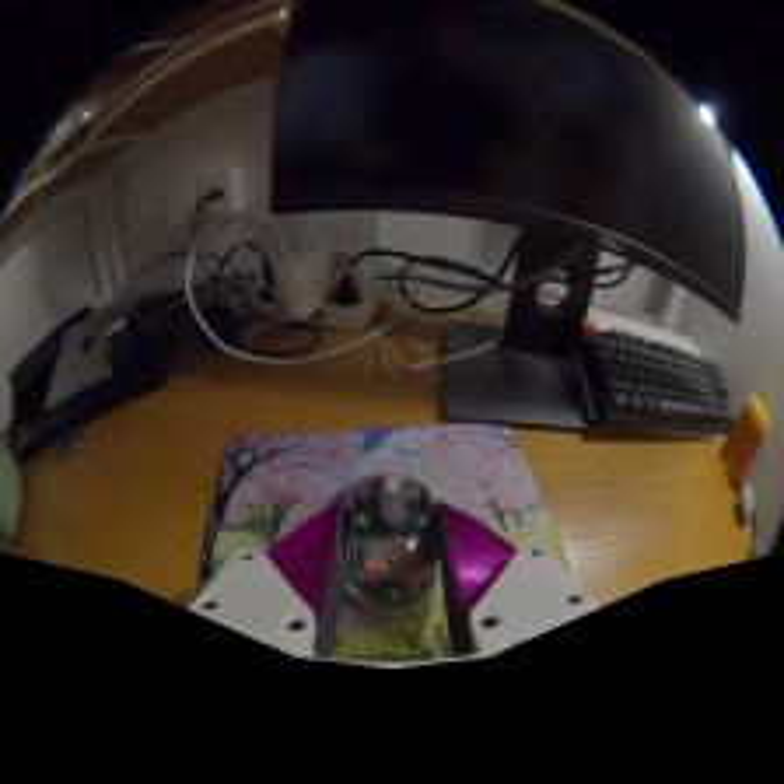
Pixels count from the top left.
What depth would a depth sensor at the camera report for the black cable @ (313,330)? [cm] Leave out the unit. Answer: 41.1
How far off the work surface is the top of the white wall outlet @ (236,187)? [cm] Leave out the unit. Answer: 25.0
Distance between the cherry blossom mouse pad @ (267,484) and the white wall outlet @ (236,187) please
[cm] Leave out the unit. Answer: 48.3
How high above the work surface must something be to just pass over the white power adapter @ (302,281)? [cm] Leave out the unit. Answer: 10.6
